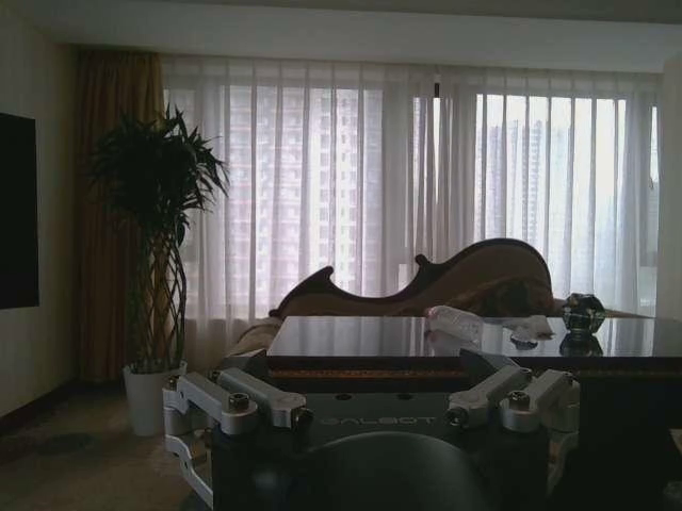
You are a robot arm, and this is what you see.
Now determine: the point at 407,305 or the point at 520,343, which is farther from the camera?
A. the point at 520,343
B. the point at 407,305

B

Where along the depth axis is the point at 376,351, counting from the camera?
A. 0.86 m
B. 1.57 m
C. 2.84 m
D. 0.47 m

A

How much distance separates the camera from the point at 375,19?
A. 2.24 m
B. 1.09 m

A

